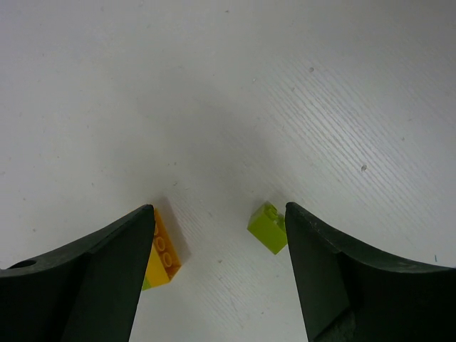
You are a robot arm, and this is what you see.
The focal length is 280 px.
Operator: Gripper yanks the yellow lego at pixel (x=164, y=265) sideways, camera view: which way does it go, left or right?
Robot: right
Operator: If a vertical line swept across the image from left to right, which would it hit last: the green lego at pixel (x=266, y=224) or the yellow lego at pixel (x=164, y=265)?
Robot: the green lego
